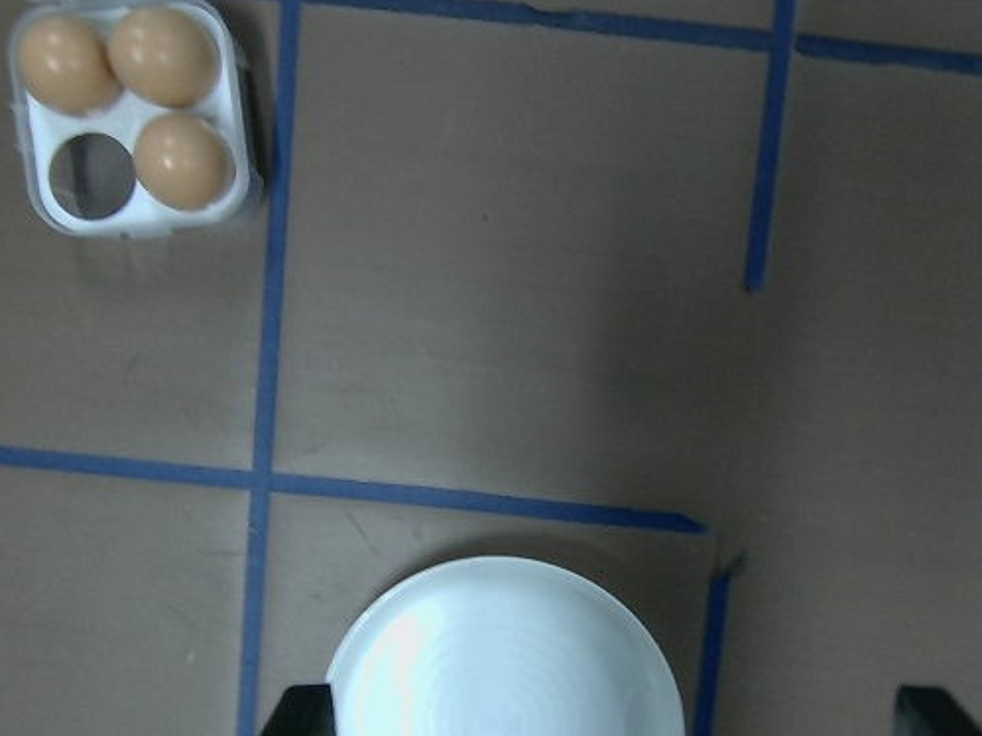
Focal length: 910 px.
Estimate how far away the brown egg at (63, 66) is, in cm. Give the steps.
Real span ≈ 3.7 cm
Edges: (24, 83), (104, 50)
Apparent span = sqrt((104 - 24)^2 + (83 - 50)^2) = 87 px
Distance from the camera = focal length * real span / apparent span = 910 * 3.7 / 87 = 38.7 cm
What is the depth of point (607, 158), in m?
0.45
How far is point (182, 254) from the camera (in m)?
0.46
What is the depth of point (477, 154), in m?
0.45
